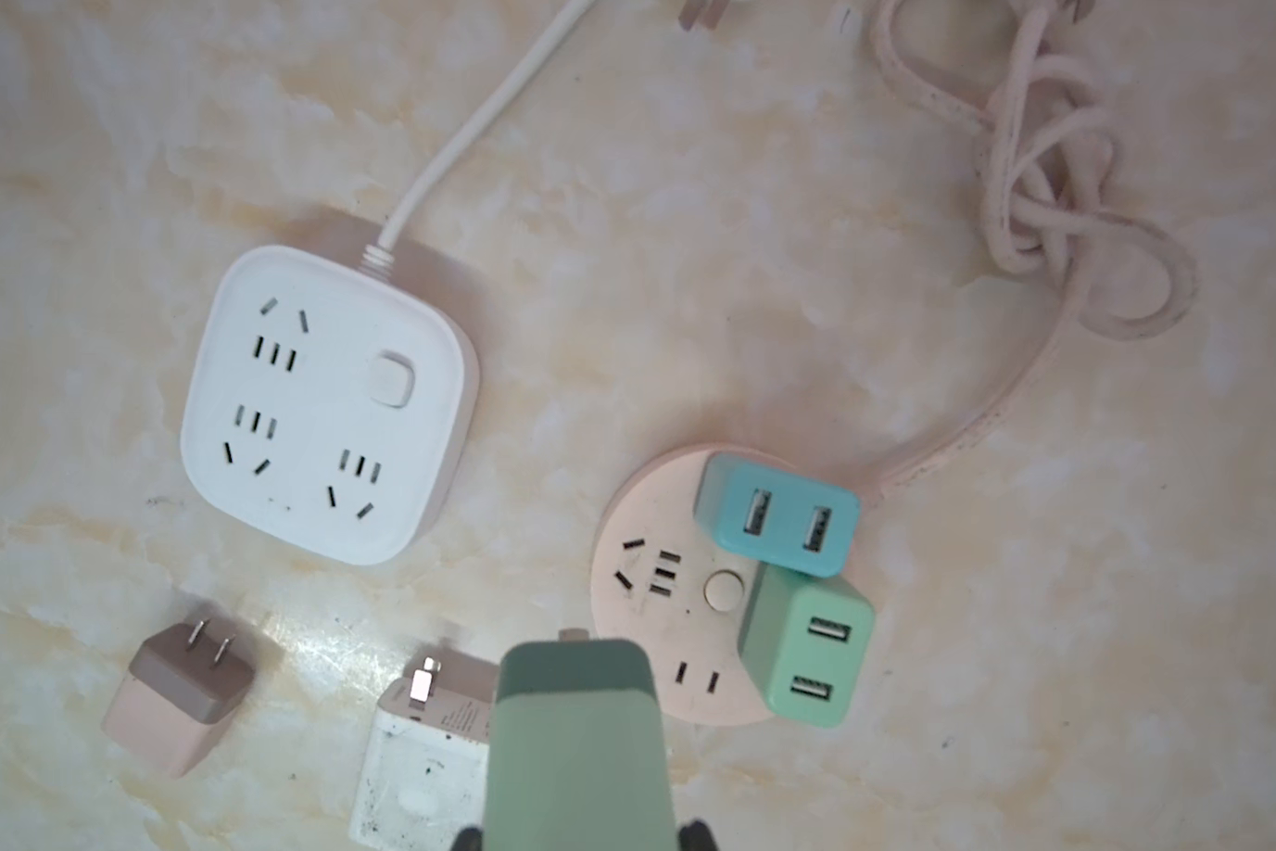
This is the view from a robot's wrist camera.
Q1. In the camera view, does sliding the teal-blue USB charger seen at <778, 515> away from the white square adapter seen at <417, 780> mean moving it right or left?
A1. right

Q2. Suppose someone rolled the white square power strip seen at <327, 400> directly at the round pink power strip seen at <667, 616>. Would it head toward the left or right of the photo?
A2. right

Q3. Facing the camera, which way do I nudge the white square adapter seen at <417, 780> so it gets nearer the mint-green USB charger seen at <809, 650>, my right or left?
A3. left

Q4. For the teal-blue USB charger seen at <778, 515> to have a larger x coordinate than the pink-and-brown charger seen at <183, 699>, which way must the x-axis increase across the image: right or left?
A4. right

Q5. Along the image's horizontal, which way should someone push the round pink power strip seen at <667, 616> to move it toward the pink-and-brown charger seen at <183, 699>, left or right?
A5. left

